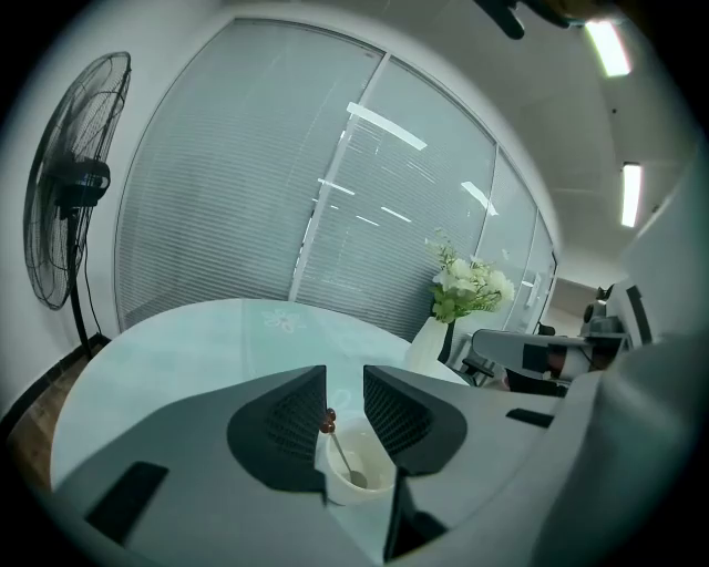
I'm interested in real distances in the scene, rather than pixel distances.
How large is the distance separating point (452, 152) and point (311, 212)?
0.98 m

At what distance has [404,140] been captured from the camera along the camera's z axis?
2.344ft

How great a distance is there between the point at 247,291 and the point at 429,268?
0.99 meters

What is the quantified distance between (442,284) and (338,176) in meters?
0.66

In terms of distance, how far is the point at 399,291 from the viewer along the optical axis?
93.1 cm

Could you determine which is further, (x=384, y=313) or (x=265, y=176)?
(x=384, y=313)

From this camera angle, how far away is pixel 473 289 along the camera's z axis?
0.28 metres

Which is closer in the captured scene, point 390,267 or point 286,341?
point 286,341

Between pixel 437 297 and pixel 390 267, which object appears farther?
pixel 390 267

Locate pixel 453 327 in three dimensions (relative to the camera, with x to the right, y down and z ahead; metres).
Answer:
(0.699, 0.300, 1.047)

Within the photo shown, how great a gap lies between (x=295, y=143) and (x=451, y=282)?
2.705 feet

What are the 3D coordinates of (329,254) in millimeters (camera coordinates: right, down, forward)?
(-111, -140, 764)

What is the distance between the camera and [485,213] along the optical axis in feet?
3.31

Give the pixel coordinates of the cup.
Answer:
(374, 452)

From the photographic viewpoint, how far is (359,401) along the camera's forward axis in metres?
0.31

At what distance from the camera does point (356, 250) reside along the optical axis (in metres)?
0.80

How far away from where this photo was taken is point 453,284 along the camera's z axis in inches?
11.57

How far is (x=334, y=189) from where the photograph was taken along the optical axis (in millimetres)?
694
